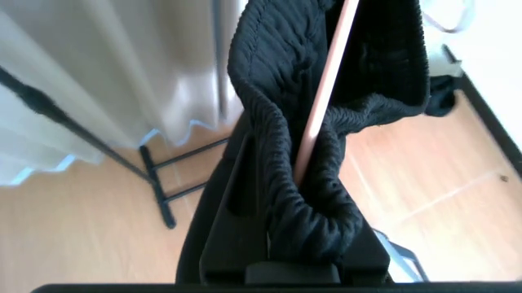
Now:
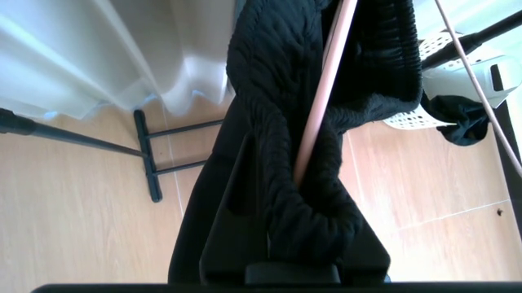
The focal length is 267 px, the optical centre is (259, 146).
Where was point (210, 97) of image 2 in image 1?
[205, 124]
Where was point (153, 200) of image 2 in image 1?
[168, 227]
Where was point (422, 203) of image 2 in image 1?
[427, 184]
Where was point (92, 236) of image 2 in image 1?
[112, 274]
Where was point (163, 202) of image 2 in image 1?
[177, 227]
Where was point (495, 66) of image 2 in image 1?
[446, 46]
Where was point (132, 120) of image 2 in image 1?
[139, 156]
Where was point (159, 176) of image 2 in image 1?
[170, 202]
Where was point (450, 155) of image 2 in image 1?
[438, 135]
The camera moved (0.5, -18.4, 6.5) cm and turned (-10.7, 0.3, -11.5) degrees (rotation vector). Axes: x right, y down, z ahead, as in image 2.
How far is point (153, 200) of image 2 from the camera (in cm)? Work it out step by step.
Match in image 1: (168, 227)
Lens distortion: small
With the camera's turn undone = (168, 227) rotated by (10.7, -0.3, 11.5) degrees = (160, 156)
Shift in y = 156 - 200 = -44 px
Pixels from centre = 156 - 146 = 10 px
Depth = (focal length * move down - pixels from centre * move ahead) / shift = (267 * (-18.4) - 10 * 6.5) / (-44) = (-4912.8 - 65) / (-44) = -4977.8 / (-44) = 113.1 cm
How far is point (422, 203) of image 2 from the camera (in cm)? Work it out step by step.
Match in image 1: (427, 184)
Lens distortion: small
With the camera's turn undone = (427, 184) rotated by (10.7, -0.3, 11.5) degrees = (416, 166)
Shift in y = 166 - 203 = -37 px
Pixels from centre = 166 - 146 = 20 px
Depth = (focal length * move down - pixels from centre * move ahead) / shift = (267 * (-18.4) - 20 * 6.5) / (-37) = (-4912.8 - 130) / (-37) = -5042.8 / (-37) = 136.3 cm
